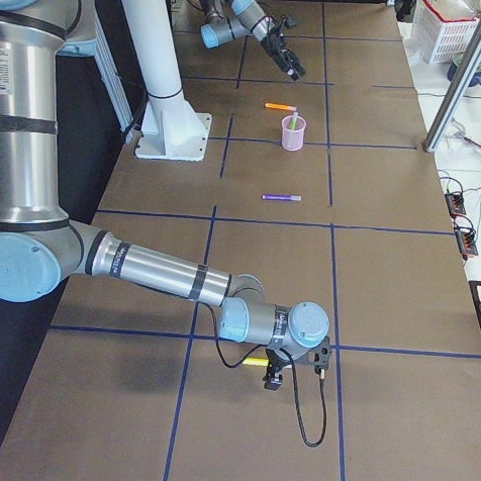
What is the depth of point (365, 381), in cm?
95.6
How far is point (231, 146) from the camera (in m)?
1.45
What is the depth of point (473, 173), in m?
1.51
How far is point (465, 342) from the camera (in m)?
1.01
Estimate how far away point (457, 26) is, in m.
1.81
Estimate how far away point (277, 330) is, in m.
0.67
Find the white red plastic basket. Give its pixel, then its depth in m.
(445, 27), 1.801 m
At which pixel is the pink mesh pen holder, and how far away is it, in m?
(292, 133), 1.408 m
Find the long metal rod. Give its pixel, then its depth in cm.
(474, 143), 159.1 cm
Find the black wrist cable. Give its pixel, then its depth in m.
(218, 354), 1.000 m
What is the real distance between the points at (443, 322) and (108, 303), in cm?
95.3
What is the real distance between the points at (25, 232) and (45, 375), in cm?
57.9
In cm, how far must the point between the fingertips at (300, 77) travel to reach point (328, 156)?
30.7
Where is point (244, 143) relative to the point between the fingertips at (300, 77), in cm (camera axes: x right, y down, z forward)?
-20.3, 18.9, 17.2
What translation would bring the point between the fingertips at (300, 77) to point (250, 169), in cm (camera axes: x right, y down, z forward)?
-17.8, 29.9, 10.4
